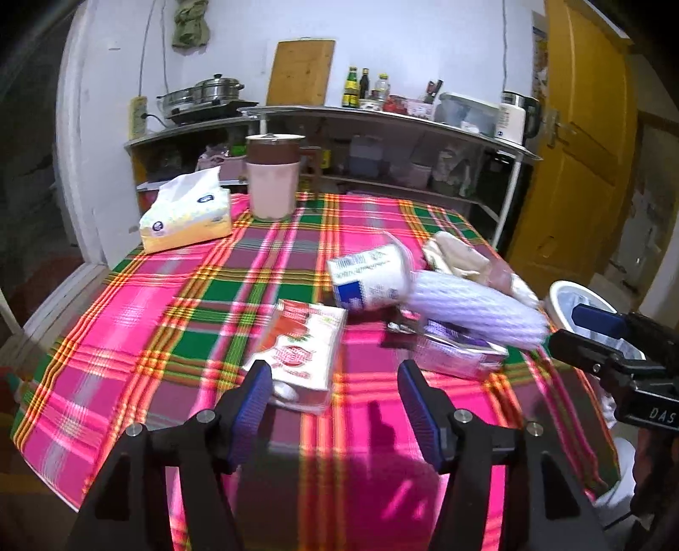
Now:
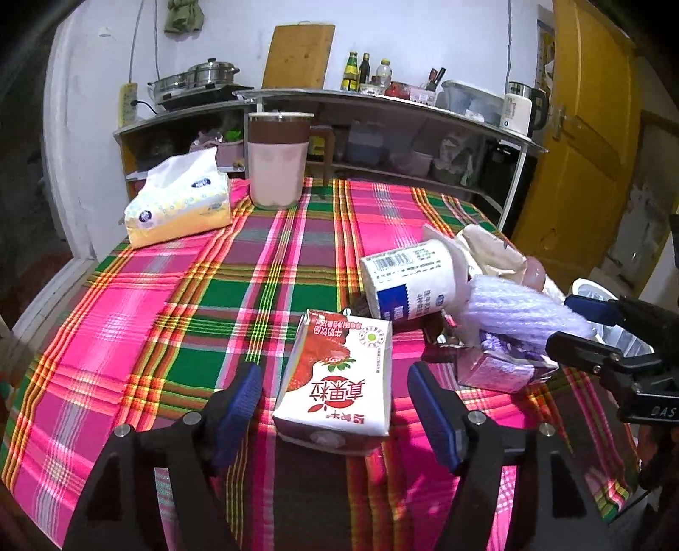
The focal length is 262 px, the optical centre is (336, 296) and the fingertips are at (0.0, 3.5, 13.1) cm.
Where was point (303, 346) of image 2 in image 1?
[274, 325]
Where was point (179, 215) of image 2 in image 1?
[187, 225]
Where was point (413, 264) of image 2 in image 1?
[367, 264]
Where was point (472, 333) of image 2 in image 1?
[421, 322]
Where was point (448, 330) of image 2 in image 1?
[402, 320]
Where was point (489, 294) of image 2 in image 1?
[428, 286]
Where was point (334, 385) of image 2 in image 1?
[291, 352]
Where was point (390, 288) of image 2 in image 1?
[347, 283]
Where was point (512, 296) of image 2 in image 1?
[450, 288]
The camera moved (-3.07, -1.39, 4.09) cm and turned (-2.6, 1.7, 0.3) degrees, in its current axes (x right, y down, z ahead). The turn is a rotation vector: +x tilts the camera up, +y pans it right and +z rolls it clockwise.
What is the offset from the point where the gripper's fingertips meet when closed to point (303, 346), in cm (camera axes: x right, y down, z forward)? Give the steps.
Match in image 1: (274, 325)
Lens distortion: small
With the camera's turn undone = (274, 325) rotated by (2.6, -1.7, -0.3) degrees = (266, 314)
Shift in x = 266 − 303 = -37 px
Pixels from centre = 266 − 336 = -70 px
Depth = (focal length × move right − pixels from centre × move ahead) ÷ shift = (262 × (-3.07) − (-70) × 4.09) ÷ (-37) = (-804.34 − (-286.3)) ÷ (-37) = -518.04 ÷ (-37) = 14.0 cm
Right of the camera = (x − centre x) × depth ÷ focal length = (303 − 336) × 14.0 ÷ 262 = -1.8 cm
Down from the camera = (y − centre y) × depth ÷ focal length = (346 − 296) × 14.0 ÷ 262 = 2.7 cm
Offset = (right, down, depth) − fingertips = (-1.8, 2.7, 14.0) − (0.0, 3.5, 13.1) = (-1.8, -0.8, 0.9) cm
Between the fingers? maybe
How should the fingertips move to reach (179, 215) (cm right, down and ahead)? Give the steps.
Match in image 1: (187, 225)
Lens distortion: too large to triangulate
Depth ≈ 24.4 cm
Right of the camera ≈ -17.6 cm
Down from the camera ≈ -9.1 cm
Offset = (right, down, depth) − fingertips = (-17.6, -9.1, 24.4) − (0.0, 3.5, 13.1) = (-17.6, -12.6, 11.3) cm
Between the fingers? no
